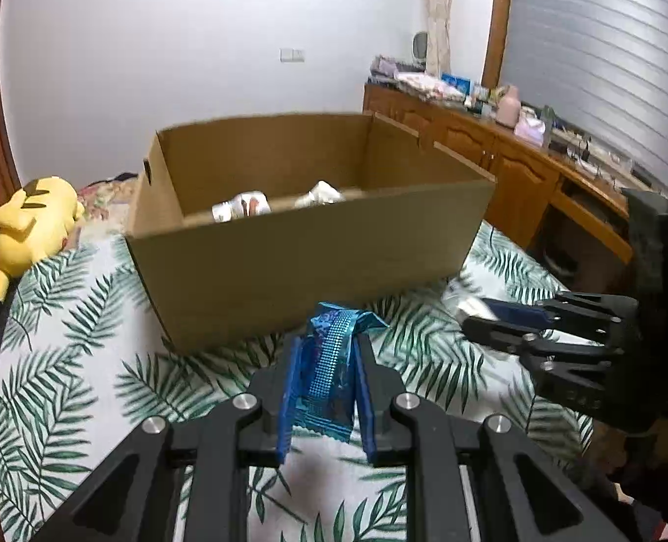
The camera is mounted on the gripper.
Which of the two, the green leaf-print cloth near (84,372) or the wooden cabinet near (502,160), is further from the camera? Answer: The wooden cabinet, by depth.
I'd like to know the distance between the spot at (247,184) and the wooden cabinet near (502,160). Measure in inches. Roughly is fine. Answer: Around 52 inches.
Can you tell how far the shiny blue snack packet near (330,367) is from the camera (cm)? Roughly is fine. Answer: 11 centimeters, roughly.
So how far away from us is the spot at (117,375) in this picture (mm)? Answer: The depth is 190 millimeters.
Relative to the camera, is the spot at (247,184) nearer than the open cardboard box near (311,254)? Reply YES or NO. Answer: NO
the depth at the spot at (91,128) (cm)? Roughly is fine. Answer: Close to 122 centimeters.
